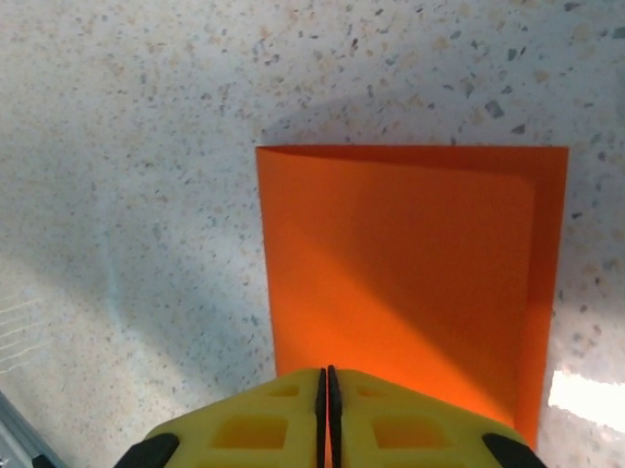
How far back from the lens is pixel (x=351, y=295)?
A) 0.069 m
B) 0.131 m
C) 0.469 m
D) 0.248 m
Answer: B
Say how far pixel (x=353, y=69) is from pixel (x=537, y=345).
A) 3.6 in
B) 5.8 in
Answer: A
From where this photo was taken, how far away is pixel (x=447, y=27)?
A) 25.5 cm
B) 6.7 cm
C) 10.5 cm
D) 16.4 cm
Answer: C
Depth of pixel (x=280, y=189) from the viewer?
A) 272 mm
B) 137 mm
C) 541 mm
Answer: B
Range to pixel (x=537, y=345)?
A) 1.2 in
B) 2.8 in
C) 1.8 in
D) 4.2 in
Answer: D
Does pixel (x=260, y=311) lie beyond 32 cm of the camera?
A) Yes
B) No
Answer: B
